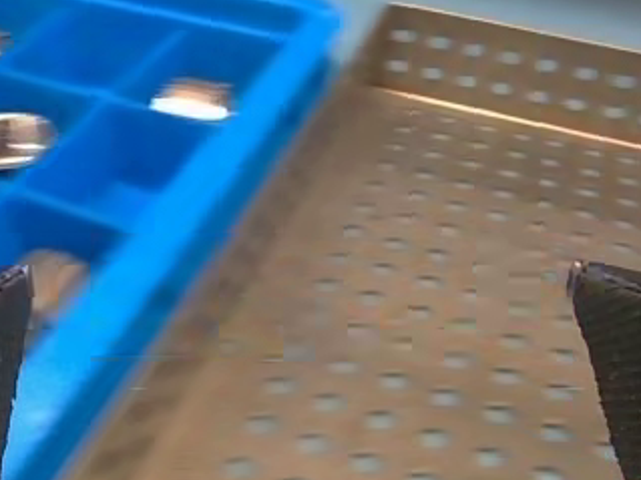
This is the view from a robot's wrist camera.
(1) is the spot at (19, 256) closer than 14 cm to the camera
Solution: no
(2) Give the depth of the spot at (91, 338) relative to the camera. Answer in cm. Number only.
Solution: 17
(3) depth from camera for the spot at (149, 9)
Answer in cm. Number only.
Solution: 30
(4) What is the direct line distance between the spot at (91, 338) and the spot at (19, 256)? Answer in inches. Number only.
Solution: 3
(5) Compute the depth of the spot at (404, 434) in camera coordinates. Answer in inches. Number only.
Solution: 9
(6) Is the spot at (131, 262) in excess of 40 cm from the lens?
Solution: no
